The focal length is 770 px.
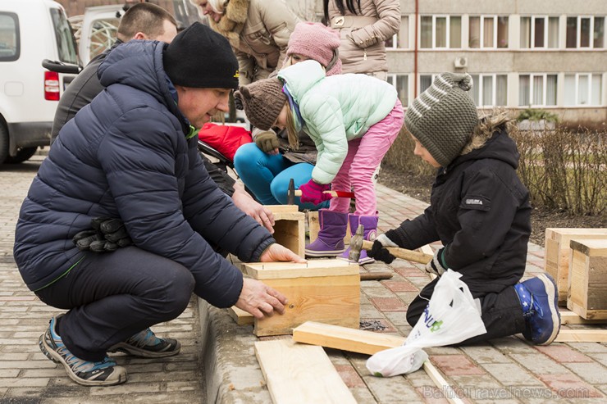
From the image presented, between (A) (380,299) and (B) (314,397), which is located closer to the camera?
(B) (314,397)

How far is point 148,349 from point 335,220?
6.30 feet

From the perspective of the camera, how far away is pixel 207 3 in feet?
20.5

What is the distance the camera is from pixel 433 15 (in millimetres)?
37781

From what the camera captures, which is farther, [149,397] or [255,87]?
[255,87]

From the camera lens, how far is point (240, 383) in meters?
3.01

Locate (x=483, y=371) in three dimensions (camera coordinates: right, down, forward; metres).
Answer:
(0.74, 0.70, 3.17)

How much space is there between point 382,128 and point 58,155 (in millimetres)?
2552

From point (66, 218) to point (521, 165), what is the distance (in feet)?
20.4

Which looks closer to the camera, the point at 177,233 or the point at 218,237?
the point at 177,233

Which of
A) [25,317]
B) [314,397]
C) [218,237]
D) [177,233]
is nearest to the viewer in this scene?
[314,397]

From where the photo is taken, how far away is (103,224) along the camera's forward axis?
10.6ft

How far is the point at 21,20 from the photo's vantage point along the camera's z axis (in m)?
12.1

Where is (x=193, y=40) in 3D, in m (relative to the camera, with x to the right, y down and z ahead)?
(-0.47, -0.69, 3.31)

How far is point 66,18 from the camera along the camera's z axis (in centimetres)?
1320

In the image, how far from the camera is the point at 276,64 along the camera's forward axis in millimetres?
6766

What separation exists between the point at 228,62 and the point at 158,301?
1073mm

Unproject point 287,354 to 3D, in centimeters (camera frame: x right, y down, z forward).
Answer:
(-7, 64, 322)

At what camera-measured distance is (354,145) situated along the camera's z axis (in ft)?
18.2

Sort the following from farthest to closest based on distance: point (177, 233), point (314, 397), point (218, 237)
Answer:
point (218, 237), point (177, 233), point (314, 397)

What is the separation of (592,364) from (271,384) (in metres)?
1.43

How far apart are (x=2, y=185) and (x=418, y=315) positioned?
843 cm

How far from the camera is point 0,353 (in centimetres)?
392
